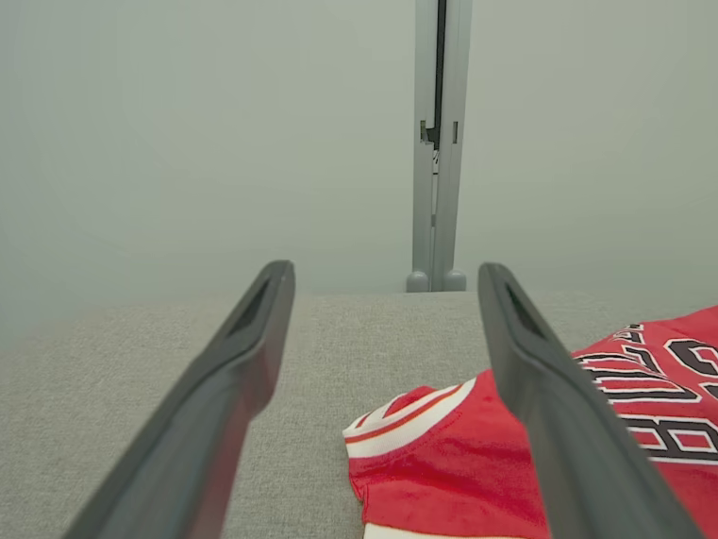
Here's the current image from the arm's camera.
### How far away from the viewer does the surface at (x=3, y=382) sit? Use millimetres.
Depth: 386 mm.

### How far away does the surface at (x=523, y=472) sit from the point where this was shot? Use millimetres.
Around 249 mm.

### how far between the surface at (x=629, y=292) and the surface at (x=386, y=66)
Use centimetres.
~46.3 cm

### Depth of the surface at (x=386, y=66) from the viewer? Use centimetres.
It's about 68.8 cm away.

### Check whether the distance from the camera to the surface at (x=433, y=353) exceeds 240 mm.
yes

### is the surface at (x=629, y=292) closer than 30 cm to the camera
no

